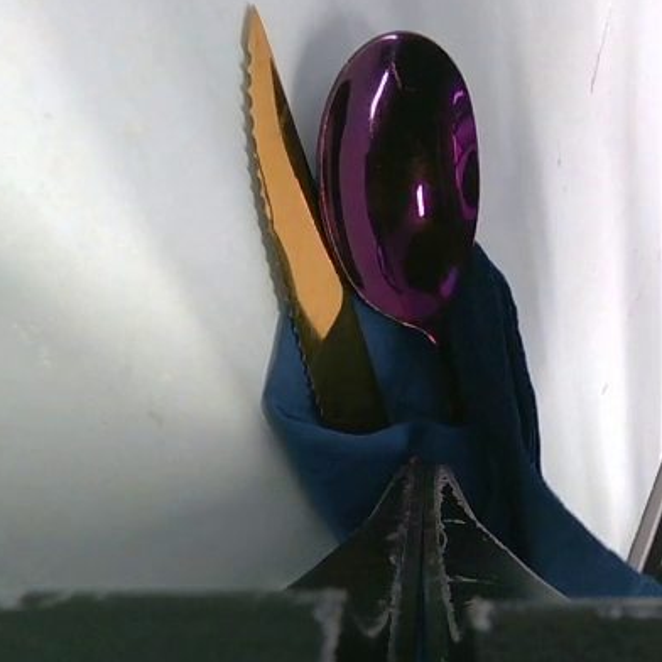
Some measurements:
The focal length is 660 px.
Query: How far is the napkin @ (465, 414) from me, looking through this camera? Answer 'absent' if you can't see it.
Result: 163 millimeters
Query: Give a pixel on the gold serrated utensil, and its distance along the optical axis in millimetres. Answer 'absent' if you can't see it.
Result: (296, 262), 114 millimeters
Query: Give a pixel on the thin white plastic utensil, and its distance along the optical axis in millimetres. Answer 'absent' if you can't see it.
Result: absent
